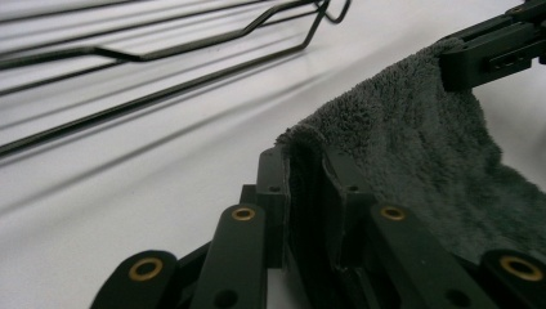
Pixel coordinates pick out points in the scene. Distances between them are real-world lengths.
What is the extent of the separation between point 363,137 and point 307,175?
0.045m

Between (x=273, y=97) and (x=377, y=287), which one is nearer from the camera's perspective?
(x=377, y=287)

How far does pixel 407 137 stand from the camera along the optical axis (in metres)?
0.151

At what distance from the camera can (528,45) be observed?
138mm

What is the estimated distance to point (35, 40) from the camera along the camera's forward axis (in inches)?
6.00

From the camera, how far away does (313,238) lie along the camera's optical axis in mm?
93

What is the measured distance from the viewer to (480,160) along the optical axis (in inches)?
6.59

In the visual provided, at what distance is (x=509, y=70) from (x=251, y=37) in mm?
154

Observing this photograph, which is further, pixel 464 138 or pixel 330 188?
pixel 464 138

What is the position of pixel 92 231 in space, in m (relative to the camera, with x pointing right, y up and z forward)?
(-0.076, -0.032, 0.116)

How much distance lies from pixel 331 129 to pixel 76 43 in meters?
0.154

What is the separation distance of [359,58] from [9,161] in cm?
22.2

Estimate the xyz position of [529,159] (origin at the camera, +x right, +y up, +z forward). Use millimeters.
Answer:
(196, -3, 212)

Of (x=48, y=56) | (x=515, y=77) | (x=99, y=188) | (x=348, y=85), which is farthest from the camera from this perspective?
(x=515, y=77)

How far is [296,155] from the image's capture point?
0.097m

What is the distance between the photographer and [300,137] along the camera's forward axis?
97mm

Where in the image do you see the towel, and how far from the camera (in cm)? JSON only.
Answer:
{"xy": [411, 148], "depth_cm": 15.3}

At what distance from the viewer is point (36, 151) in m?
0.125
